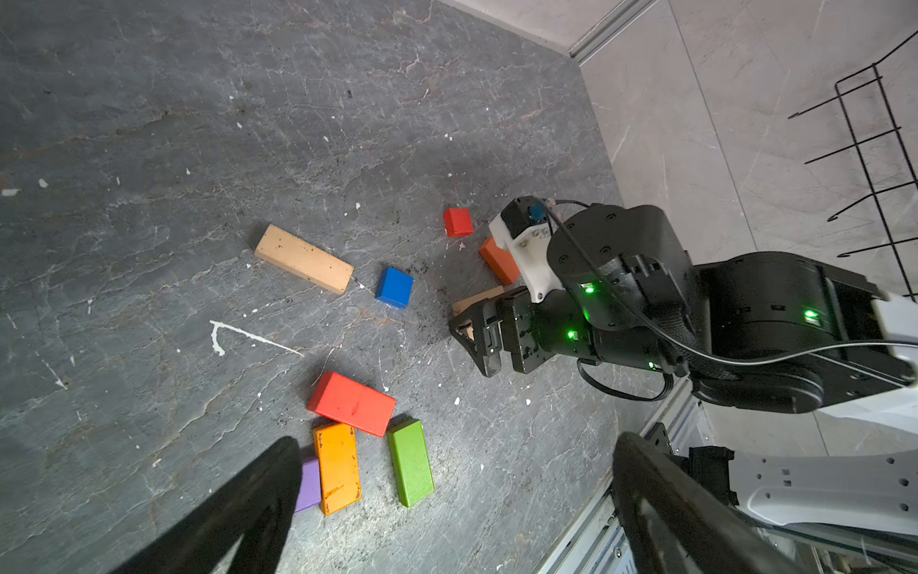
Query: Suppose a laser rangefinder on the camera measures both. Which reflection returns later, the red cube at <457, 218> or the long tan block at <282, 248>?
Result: the red cube
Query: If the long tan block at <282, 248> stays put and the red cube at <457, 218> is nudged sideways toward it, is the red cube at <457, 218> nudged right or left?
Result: left
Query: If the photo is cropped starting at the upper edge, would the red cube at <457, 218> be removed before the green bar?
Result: yes
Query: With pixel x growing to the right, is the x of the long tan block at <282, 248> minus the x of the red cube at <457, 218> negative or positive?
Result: negative
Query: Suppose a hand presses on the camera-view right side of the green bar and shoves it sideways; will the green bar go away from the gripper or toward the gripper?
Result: away from the gripper
